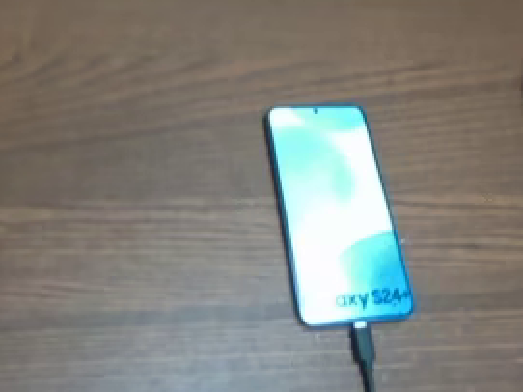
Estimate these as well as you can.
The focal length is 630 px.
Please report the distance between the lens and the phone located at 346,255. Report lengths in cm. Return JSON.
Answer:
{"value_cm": 40.9}
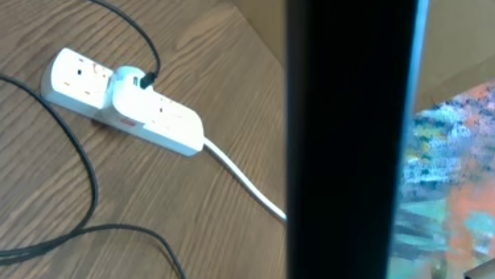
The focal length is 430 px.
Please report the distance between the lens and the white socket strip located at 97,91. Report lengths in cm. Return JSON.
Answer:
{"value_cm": 47.8}
